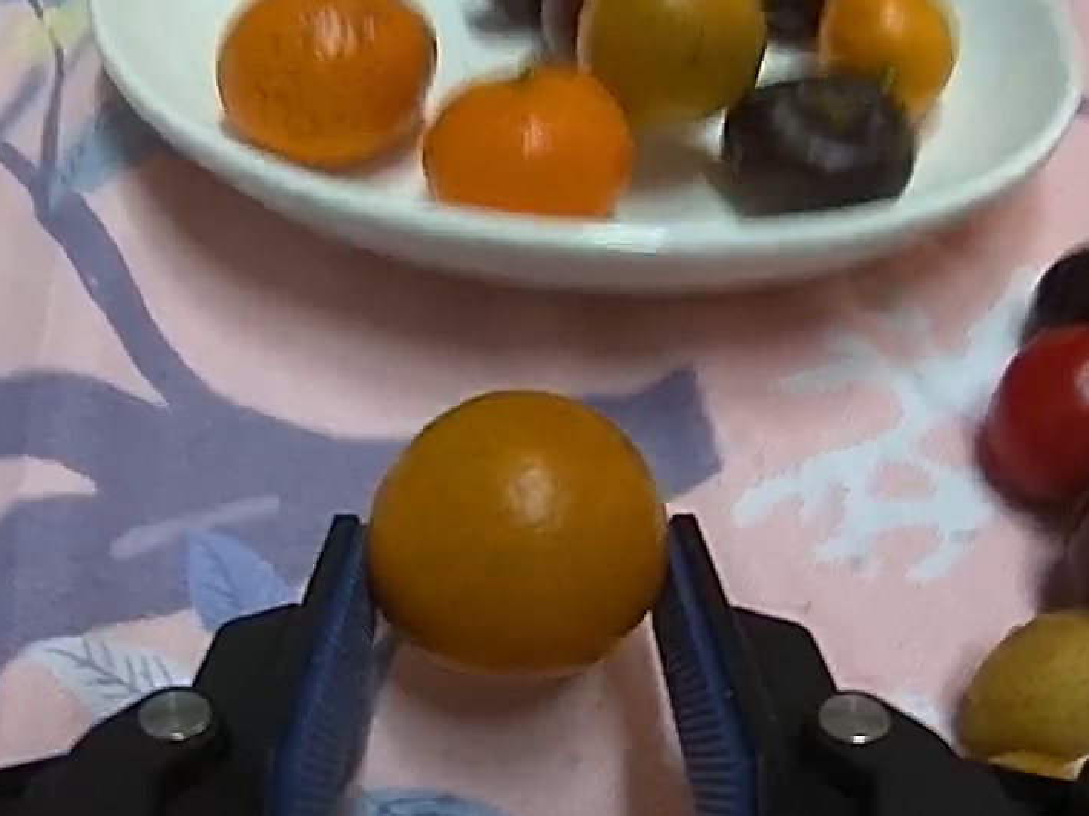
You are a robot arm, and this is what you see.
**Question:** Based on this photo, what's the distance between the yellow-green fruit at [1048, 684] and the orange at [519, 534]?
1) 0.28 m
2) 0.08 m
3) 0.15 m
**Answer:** 2

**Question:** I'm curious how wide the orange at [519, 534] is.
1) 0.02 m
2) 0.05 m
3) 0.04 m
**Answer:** 3

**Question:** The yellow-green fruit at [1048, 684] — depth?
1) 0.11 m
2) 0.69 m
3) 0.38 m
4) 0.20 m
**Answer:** 1

